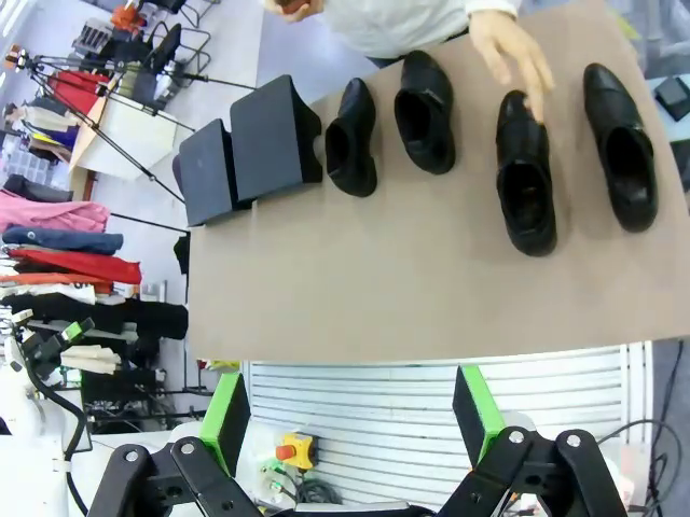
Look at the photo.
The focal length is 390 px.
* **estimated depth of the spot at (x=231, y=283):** 87.3 centimeters
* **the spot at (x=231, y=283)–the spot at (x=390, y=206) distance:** 42.9 centimeters
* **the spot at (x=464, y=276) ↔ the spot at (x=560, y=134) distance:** 25.9 centimeters
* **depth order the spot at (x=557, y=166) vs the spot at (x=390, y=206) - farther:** The spot at (x=390, y=206)
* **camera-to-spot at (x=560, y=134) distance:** 48.3 centimeters
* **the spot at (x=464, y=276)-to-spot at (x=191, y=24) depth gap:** 267.8 centimeters
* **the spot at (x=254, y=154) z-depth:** 75.3 centimeters
